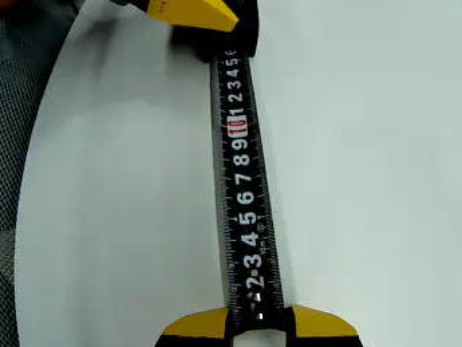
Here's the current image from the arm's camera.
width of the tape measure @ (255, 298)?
2.2 centimeters

